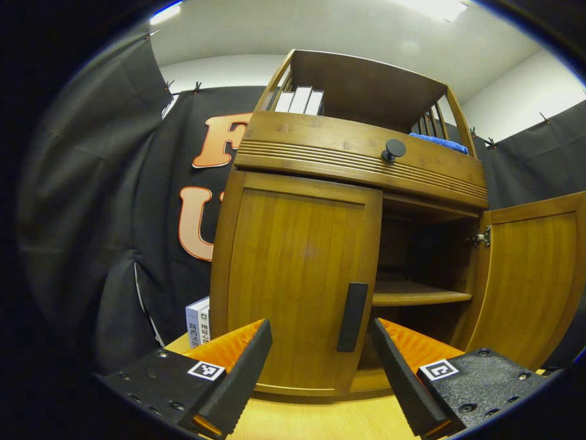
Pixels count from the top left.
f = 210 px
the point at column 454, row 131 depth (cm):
71.8
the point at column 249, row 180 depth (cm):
34.2
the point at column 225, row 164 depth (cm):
77.6
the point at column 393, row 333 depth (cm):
10.8
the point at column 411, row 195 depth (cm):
33.6
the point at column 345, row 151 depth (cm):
34.6
